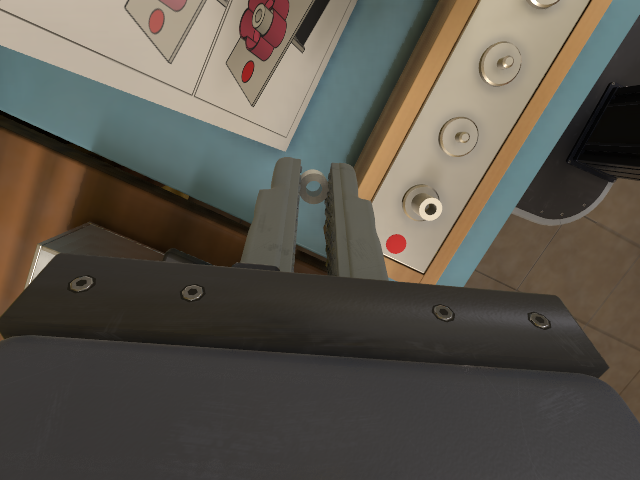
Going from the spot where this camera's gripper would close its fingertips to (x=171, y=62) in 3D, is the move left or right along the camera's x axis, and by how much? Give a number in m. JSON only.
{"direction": "left", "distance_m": 0.059}

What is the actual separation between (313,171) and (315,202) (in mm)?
14

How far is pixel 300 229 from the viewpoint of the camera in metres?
0.278

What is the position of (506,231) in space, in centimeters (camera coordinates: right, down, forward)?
(58.2, -2.7, 113.5)

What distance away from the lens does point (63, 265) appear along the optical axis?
7.2 cm

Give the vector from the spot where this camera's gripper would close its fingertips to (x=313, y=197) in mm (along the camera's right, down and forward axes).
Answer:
(0, 8, -7)

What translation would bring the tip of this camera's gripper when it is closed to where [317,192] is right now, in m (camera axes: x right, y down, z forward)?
(0.002, 0.005, 0.000)

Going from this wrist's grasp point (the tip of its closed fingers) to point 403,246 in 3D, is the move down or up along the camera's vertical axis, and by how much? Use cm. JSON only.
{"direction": "down", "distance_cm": 3.1}

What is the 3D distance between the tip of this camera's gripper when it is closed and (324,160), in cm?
10.7

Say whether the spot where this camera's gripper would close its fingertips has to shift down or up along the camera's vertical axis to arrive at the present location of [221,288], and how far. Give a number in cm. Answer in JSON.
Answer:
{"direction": "down", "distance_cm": 3.6}

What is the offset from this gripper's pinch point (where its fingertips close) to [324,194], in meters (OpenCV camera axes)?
(0.005, 0.007, -0.007)

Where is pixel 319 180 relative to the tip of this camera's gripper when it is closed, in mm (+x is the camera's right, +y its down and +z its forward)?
(3, 1, -9)

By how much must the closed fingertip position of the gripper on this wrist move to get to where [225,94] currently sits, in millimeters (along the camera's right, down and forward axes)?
(-45, -47, 21)

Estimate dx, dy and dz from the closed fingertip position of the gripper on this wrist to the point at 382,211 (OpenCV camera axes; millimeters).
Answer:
(41, 9, 62)

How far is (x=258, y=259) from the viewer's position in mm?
99

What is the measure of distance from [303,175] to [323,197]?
14 millimetres

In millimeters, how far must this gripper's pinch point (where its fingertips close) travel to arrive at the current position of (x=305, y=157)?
107

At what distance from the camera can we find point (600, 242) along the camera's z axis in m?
1.159

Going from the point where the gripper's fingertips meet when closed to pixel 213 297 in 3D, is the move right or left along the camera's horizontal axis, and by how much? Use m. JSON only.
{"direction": "left", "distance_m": 0.018}

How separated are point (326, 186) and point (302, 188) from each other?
0.033ft
